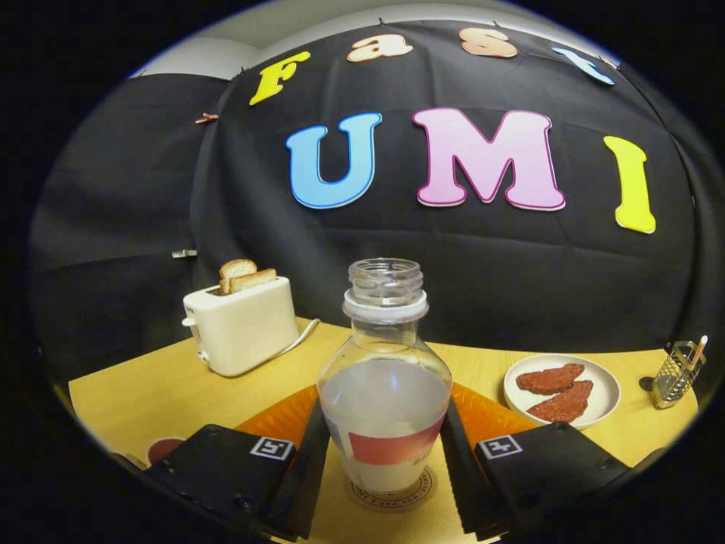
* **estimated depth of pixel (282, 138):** 670 mm
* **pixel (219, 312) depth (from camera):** 345 mm
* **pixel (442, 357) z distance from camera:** 410 mm
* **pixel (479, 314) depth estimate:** 506 mm
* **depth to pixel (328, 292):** 669 mm
